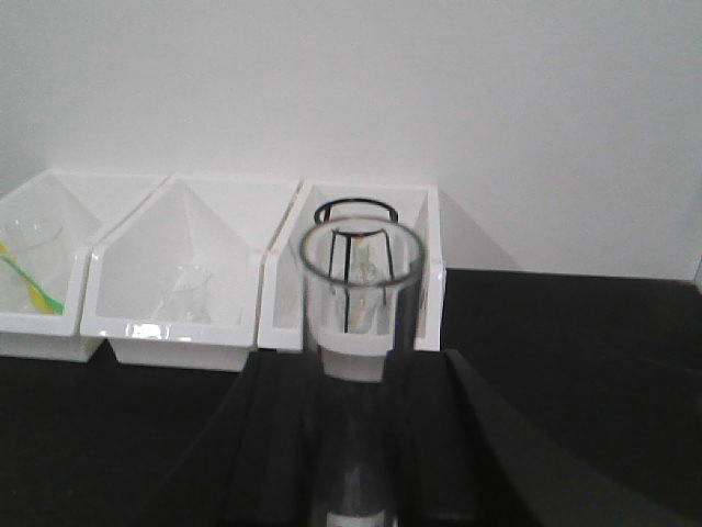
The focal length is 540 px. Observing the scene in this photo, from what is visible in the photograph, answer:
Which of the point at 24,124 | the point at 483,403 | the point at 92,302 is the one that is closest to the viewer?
the point at 483,403

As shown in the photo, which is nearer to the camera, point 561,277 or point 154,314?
point 154,314

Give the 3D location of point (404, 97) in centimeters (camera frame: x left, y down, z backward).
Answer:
(-5.8, -15.9, -58.3)

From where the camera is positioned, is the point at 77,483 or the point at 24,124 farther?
the point at 24,124

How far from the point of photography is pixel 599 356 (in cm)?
53.9

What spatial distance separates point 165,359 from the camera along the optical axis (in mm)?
516

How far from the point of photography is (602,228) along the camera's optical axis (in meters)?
0.64

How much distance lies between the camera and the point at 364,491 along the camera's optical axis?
9.7 centimetres

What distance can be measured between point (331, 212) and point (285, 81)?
15.4 centimetres

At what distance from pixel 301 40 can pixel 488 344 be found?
366 mm

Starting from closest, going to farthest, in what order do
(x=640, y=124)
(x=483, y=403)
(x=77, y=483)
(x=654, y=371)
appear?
(x=483, y=403) < (x=77, y=483) < (x=654, y=371) < (x=640, y=124)

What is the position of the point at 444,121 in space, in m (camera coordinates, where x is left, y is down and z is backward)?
(-0.103, -0.136, -0.592)

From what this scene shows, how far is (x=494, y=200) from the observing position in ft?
2.07

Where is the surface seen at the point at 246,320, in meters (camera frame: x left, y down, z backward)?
(0.090, 0.064, -0.472)

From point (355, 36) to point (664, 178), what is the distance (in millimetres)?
366

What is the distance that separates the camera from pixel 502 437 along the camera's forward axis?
0.08 meters

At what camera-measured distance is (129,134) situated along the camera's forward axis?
637 millimetres

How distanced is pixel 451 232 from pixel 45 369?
1.488 ft

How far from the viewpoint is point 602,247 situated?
0.65m

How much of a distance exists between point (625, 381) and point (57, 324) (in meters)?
0.52

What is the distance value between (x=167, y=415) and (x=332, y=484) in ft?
1.37

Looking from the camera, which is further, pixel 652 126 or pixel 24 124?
pixel 24 124

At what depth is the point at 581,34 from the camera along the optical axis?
1.759ft
